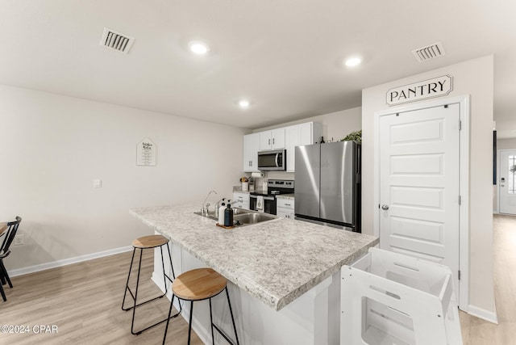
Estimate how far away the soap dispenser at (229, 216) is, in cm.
178.7
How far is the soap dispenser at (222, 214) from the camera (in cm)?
182.5
